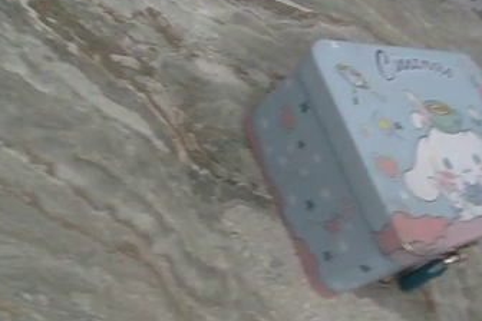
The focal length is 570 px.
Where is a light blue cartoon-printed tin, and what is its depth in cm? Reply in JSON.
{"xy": [393, 162], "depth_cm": 29.7}
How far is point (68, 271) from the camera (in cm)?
24.5
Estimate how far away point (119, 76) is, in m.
0.305
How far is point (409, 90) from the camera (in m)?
0.337
